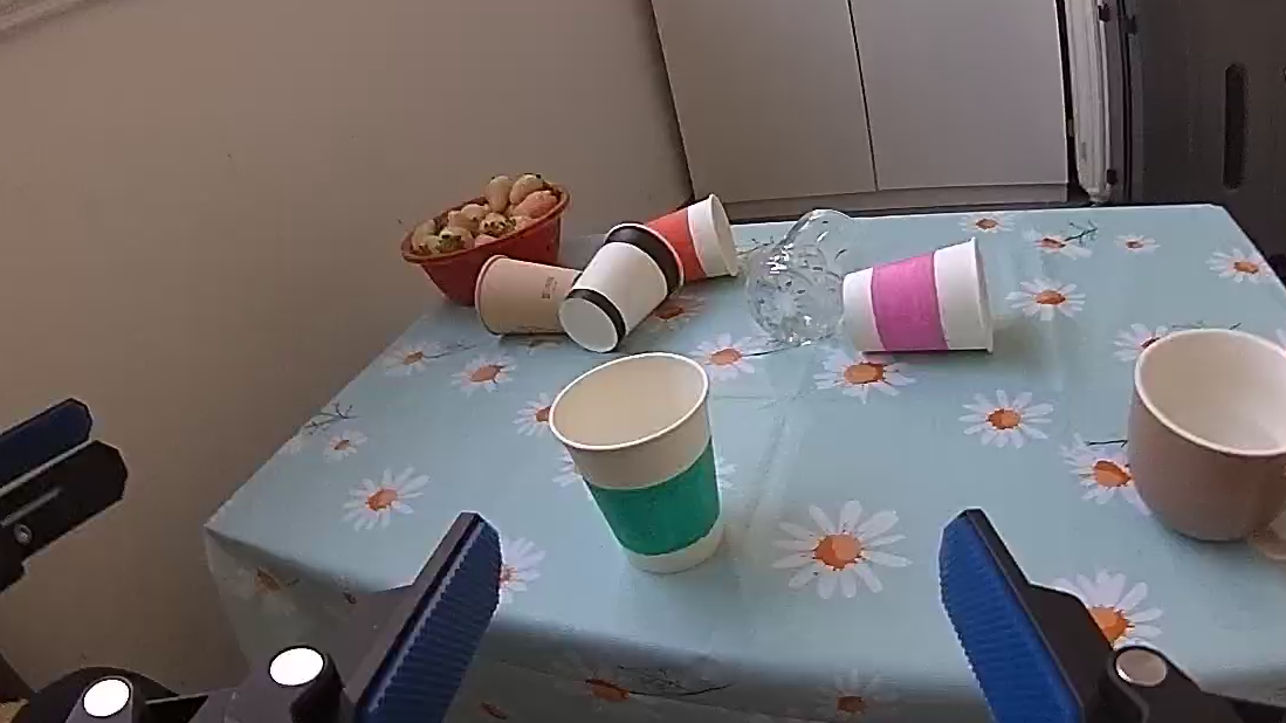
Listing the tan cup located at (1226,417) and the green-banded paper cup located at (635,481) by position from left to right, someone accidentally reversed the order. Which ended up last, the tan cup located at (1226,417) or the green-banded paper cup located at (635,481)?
the green-banded paper cup
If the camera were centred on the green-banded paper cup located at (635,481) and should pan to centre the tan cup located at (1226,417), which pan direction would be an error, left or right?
left
